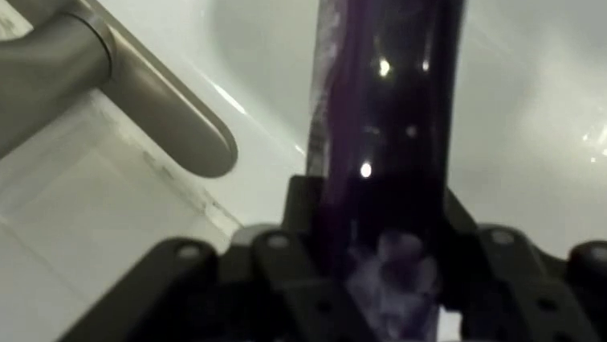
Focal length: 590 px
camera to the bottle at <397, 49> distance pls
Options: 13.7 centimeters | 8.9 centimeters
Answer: 13.7 centimeters
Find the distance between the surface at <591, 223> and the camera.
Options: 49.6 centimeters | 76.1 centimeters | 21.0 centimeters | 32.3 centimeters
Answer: 49.6 centimeters
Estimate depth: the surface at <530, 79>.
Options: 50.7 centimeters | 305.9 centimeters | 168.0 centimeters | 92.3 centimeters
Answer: 50.7 centimeters
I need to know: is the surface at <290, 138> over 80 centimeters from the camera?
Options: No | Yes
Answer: No
